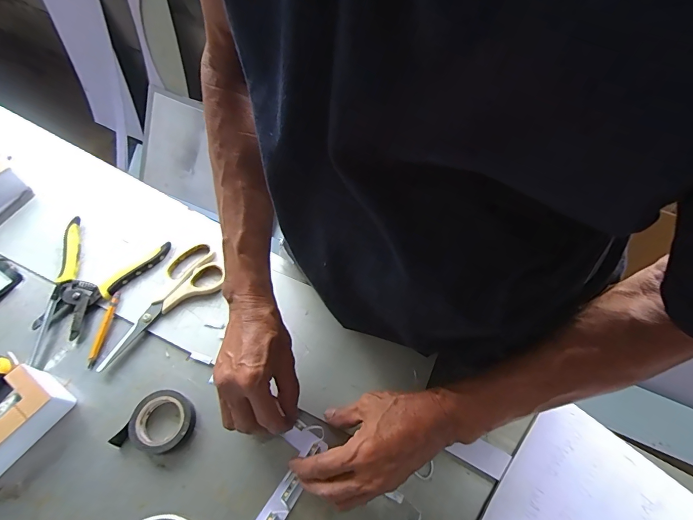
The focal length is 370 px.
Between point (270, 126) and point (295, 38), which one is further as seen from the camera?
point (270, 126)

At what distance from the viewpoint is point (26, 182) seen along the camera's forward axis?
537 mm

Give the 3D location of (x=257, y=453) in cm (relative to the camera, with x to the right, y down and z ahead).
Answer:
(-9.5, 20.7, 39.6)

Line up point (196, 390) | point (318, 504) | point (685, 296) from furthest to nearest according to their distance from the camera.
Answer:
point (196, 390) → point (318, 504) → point (685, 296)

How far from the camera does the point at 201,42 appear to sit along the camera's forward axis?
123.1 cm

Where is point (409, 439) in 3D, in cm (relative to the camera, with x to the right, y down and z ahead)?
(5.6, 15.8, 32.6)

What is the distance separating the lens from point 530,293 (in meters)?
0.280

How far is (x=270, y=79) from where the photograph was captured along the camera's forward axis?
26.4 centimetres

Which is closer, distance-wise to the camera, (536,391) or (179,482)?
(536,391)

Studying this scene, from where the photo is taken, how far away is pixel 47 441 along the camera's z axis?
391mm

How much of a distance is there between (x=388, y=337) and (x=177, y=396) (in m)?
0.242

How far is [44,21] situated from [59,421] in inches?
75.47

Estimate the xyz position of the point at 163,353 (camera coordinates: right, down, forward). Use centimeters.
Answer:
(-21.8, 11.1, 44.0)

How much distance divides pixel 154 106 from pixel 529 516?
5.141 feet

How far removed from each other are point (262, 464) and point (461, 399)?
8.65 inches

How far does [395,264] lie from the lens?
0.271 m

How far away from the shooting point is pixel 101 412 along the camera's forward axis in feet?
1.337

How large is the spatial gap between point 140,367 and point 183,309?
0.264ft

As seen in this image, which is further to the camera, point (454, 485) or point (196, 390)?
point (196, 390)

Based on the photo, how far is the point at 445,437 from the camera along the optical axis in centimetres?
33.8

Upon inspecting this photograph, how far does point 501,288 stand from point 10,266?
23.41 inches

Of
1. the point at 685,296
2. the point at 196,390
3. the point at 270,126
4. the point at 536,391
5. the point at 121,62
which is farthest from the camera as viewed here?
the point at 121,62

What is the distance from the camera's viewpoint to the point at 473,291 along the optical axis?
27.2 cm
